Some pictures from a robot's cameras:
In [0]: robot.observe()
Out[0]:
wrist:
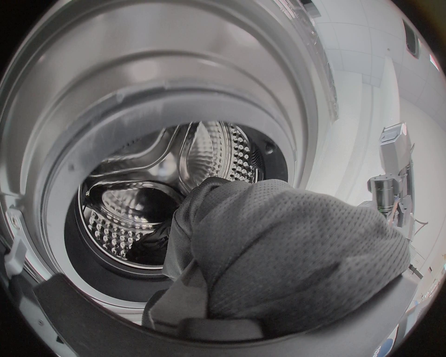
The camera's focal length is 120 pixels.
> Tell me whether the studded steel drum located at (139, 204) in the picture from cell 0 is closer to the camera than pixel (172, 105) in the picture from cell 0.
no
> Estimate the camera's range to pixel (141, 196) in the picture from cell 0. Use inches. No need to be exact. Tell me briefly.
Estimated at 13 inches.
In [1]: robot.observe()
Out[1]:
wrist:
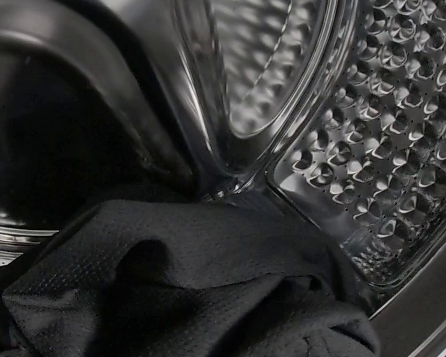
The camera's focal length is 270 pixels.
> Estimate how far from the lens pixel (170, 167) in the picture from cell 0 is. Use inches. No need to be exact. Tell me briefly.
About 13 inches from the camera.
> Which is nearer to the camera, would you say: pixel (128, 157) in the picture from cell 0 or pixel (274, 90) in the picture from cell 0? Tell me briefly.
Pixel (274, 90) in the picture from cell 0 is nearer.
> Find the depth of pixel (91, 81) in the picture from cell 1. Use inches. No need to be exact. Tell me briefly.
6 inches or so.
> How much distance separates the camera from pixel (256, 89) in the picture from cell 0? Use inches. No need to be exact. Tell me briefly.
It's about 3 inches away.
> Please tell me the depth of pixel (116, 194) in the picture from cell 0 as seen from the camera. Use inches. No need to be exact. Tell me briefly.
About 11 inches.
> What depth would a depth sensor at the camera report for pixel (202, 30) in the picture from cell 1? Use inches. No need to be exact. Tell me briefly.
Roughly 7 inches.
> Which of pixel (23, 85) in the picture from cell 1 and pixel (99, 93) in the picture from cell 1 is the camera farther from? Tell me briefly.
Pixel (99, 93) in the picture from cell 1 lies farther out.
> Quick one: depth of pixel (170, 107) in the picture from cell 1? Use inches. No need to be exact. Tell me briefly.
That's 8 inches.
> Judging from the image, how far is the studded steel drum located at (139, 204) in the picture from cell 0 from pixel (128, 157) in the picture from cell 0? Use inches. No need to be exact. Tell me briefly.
It's about 6 inches.
